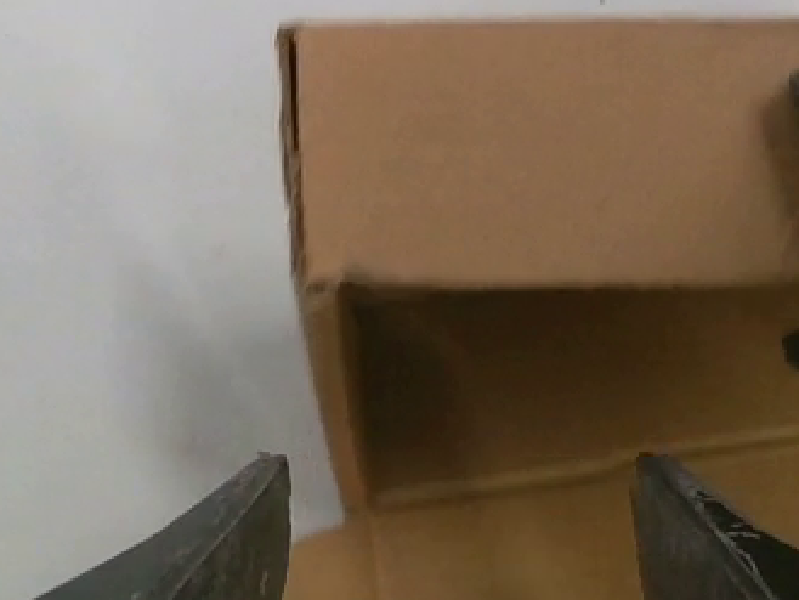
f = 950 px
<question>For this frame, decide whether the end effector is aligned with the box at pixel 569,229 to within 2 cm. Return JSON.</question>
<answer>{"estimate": false}</answer>
